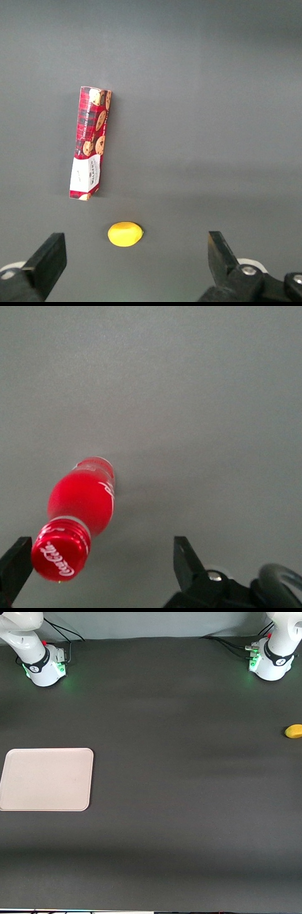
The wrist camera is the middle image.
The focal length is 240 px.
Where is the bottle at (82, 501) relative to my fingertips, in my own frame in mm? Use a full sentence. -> In the end effector's own frame, reaching the bottle at (82, 501) takes a move of 11 millimetres to the left, 25 millimetres up and 3 millimetres forward.
